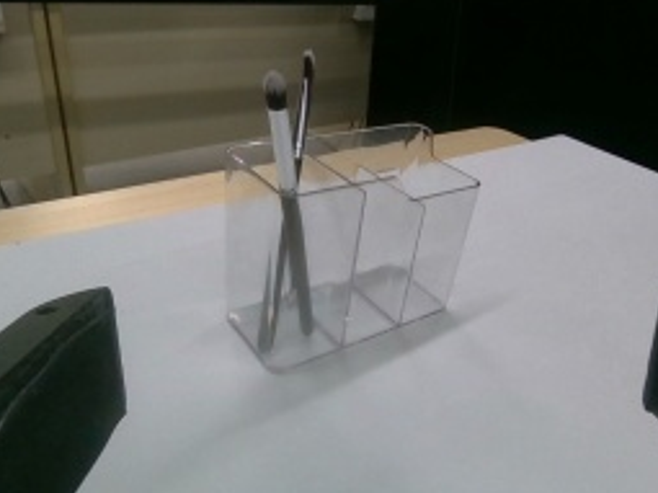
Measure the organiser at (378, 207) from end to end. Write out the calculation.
True span ≈ 13.0 cm
Edge pixels: (229, 260), (464, 231)
Span in pixels = √((464 − 229)² + (260 − 231)²) = 237 px
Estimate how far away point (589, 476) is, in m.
0.25
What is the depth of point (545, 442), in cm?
26.6
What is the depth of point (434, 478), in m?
0.24
